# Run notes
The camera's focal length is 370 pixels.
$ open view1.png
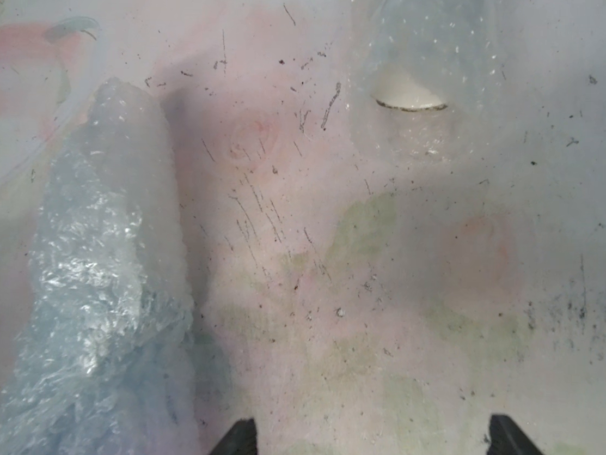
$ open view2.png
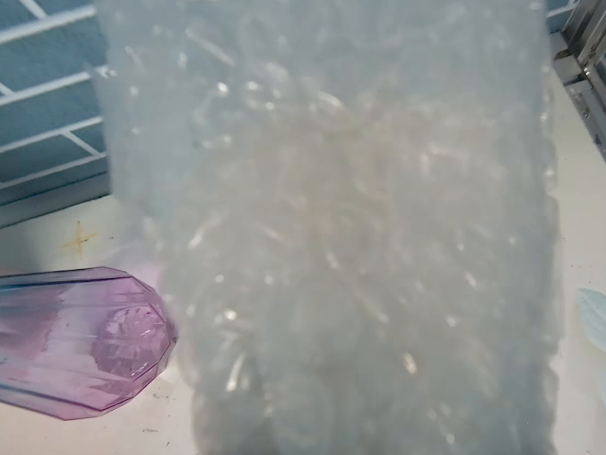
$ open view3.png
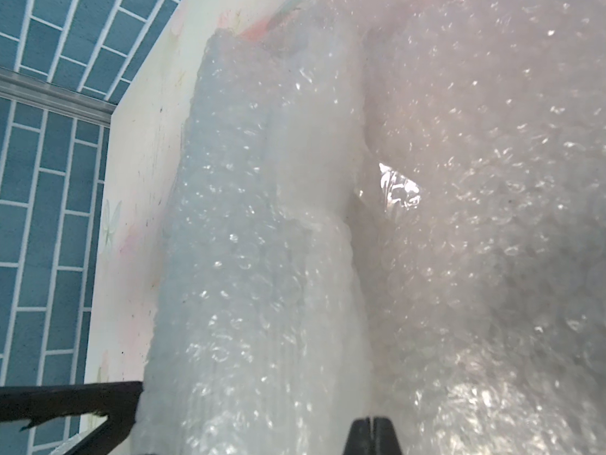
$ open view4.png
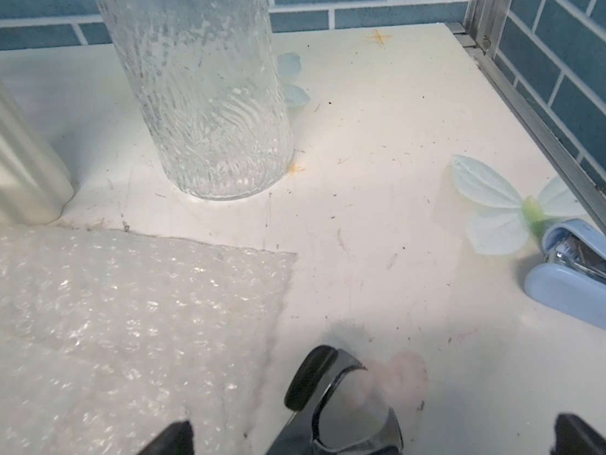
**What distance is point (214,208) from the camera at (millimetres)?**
243 millimetres

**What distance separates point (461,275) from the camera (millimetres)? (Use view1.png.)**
177 millimetres

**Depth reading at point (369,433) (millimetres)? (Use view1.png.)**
183 millimetres

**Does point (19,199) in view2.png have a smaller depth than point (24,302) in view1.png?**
No

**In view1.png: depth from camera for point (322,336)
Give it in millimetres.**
200 millimetres

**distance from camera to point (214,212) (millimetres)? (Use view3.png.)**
149 millimetres

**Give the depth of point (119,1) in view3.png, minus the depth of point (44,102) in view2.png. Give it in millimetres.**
234 millimetres

